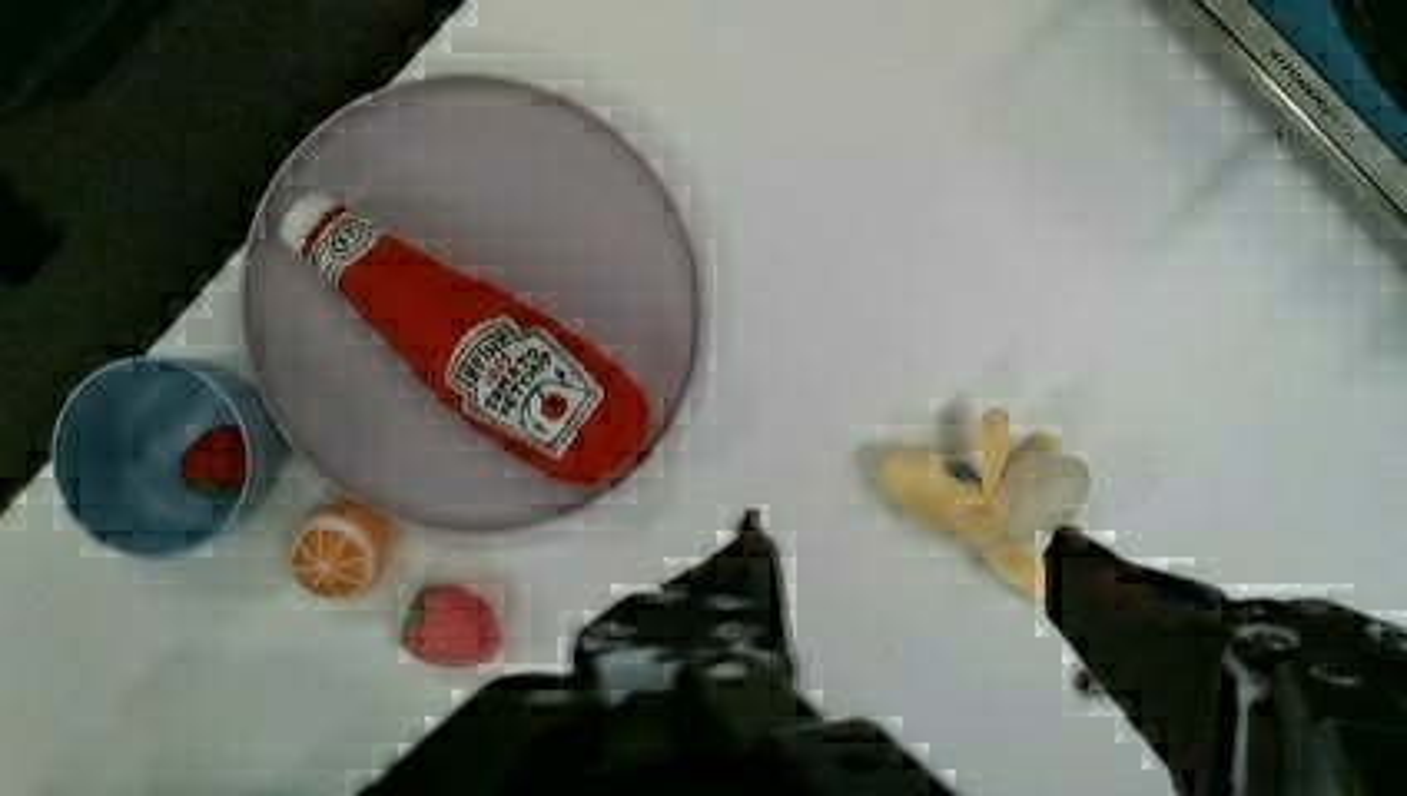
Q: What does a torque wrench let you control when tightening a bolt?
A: How much torque is applied
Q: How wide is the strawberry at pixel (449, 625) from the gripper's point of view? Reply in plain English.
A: Just about 2.0 inches.
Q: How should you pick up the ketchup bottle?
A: Close the gripper gently across its narrower neck end and lift it slowly, since it looks soft.
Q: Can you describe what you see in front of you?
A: Your gripper is over a white table with a toy ketchup bottle on a round plate, a blue cup with a red toy fruit inside, a toy orange, a toy strawberry and a peeled toy banana.
